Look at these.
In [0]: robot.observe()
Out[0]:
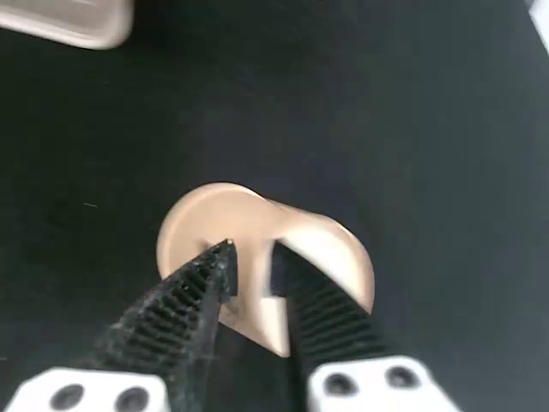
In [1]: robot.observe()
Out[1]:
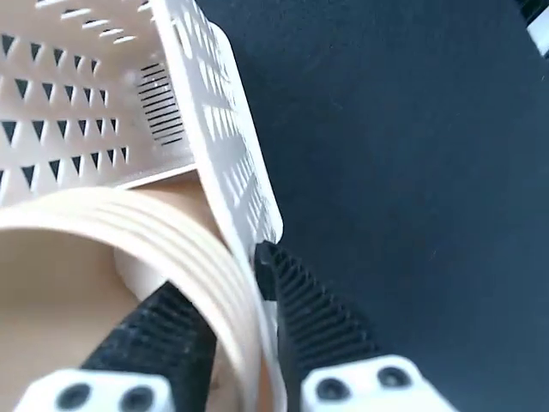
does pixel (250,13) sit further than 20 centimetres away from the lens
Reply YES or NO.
YES
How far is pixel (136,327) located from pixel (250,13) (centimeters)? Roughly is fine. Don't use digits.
twenty-three centimetres
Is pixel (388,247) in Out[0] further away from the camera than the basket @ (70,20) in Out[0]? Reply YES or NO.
YES
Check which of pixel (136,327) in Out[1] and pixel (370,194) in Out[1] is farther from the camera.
pixel (370,194) in Out[1]
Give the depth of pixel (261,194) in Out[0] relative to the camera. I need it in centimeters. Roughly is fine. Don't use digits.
twenty-three centimetres
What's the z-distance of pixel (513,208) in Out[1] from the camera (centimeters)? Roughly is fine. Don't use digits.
thirty-four centimetres
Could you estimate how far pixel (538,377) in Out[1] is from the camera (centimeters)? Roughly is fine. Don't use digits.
thirty-eight centimetres
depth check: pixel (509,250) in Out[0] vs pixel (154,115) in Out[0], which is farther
pixel (509,250) in Out[0]
